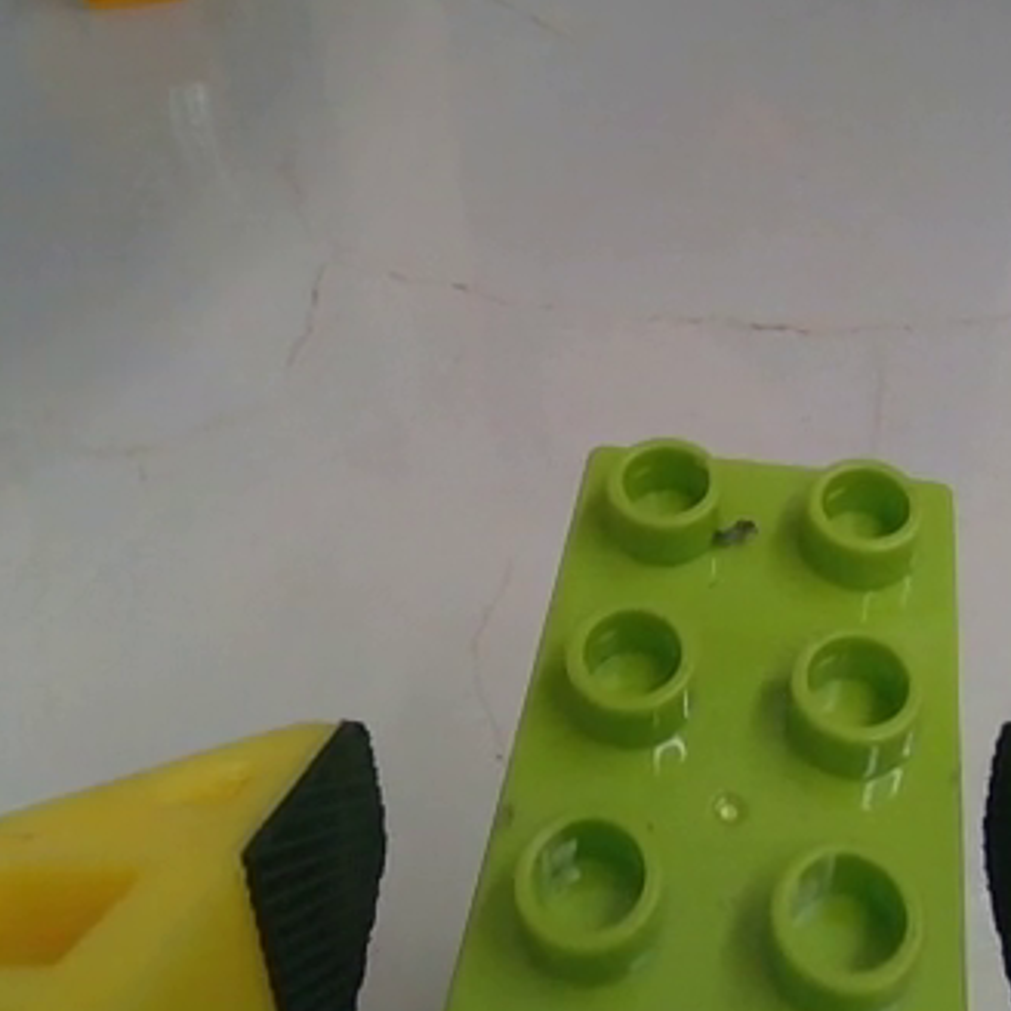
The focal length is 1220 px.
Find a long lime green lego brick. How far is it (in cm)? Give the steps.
Pixel: (719, 889)
Edge pixels: (513, 758), (957, 758)
Apparent size = 957 - 513 = 444 px
Actual size: about 3.1 cm
Distance = focal length * actual size / apparent size = 1220 * 3.1 / 444 = 8.5 cm
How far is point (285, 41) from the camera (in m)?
0.386
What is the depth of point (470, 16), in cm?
39.9
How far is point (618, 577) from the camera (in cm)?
9.6
